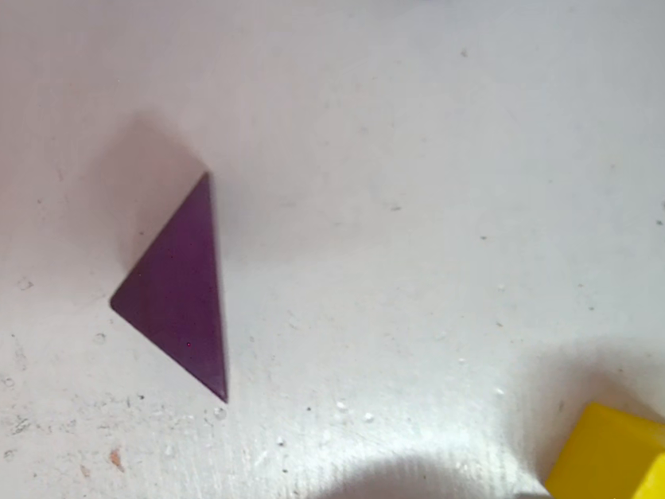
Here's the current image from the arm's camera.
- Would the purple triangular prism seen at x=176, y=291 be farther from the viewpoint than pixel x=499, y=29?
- nope
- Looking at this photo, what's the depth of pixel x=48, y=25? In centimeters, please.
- 14.5 cm
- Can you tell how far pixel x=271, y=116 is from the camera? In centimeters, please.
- 16.0 cm
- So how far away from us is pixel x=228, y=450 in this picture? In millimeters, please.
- 170 mm
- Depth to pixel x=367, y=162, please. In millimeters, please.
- 166 mm
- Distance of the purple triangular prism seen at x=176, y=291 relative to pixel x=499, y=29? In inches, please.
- 4.2 in
